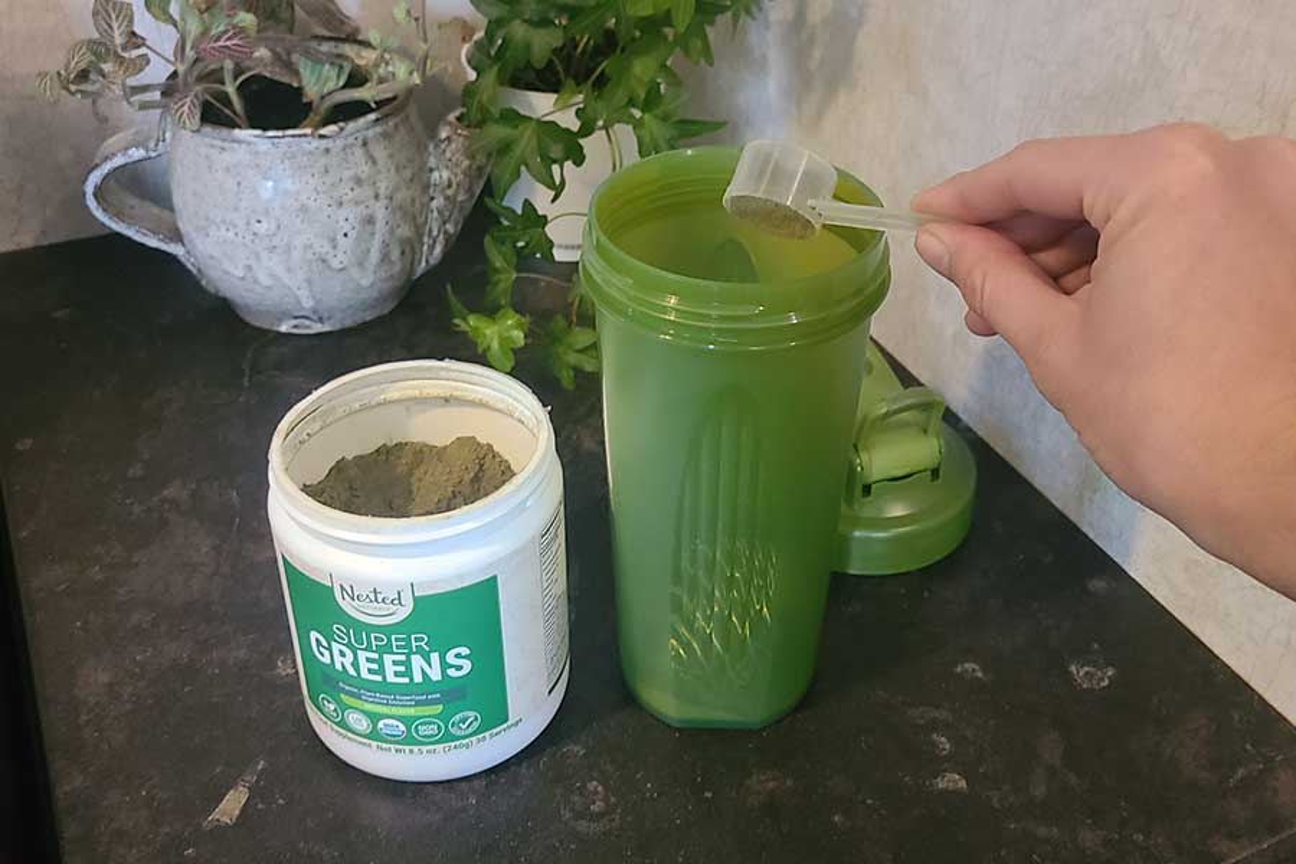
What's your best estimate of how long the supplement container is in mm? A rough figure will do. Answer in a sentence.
That's around 140mm.

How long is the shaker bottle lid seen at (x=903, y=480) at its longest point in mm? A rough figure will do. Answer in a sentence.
That's around 91mm.

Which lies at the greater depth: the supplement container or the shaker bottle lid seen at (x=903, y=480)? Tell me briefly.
Probably the shaker bottle lid.

